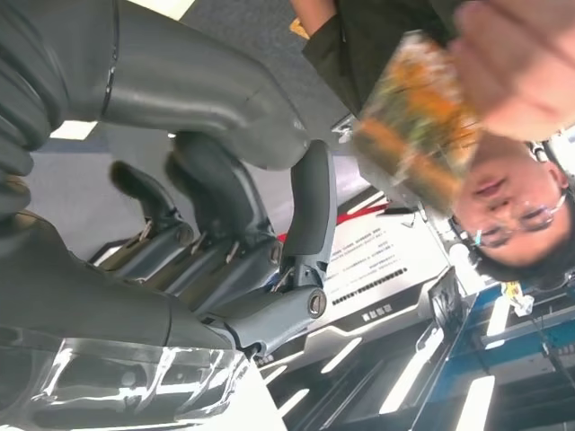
Along the viewing direction, how far away is point 263,18?
A: 1.14 m
B: 1.81 m
=> B: 1.81 m
I'm checking: point 546,411 further than 1 m from the camera?
A: No
B: Yes
=> B: Yes
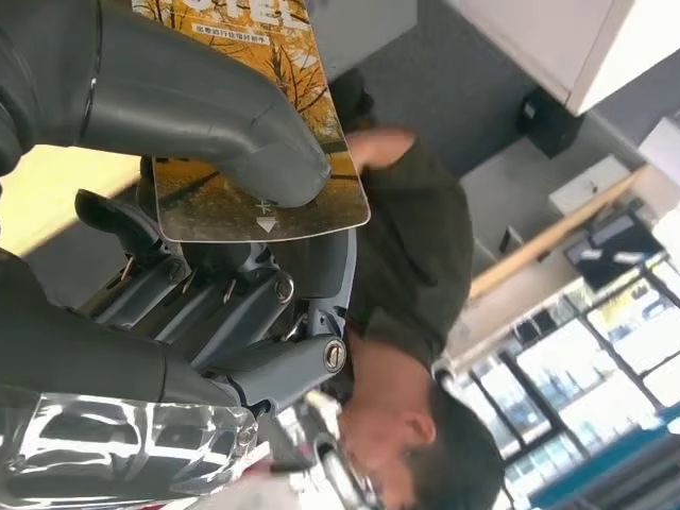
Along the viewing direction, how far away is point 507,88?
A: 1.21 m
B: 2.61 m
=> B: 2.61 m
I'm checking: point 477,156 further than 6 m from the camera?
A: Yes
B: No
=> B: No
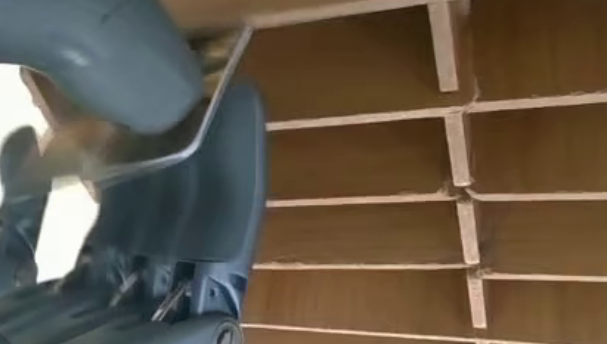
Along the viewing direction, how far away is point 315,183?
A: 0.36 m
B: 0.17 m
=> B: 0.17 m
I'm checking: point 442,130 further than 0.3 m from the camera?
A: No
B: Yes
=> A: No
